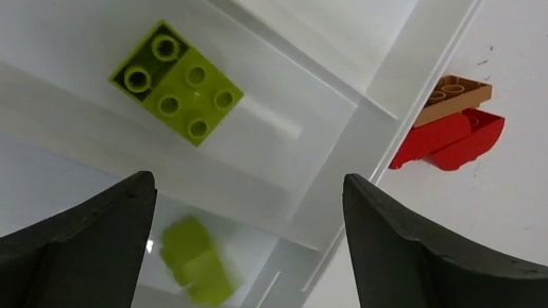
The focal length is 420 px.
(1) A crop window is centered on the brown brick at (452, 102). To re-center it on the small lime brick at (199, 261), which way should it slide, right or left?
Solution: left
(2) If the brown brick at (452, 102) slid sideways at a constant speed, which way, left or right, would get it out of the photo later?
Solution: left
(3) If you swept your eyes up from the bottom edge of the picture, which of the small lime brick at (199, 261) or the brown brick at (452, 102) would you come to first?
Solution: the small lime brick
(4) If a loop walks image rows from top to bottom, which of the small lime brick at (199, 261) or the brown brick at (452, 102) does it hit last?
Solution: the small lime brick
